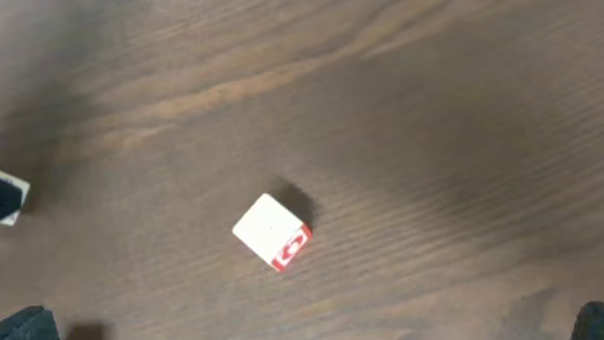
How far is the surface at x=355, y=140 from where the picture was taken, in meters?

Approximately 0.343 m.

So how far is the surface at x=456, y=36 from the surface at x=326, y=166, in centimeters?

roughly 12.7 cm

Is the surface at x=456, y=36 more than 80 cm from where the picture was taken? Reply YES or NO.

NO.

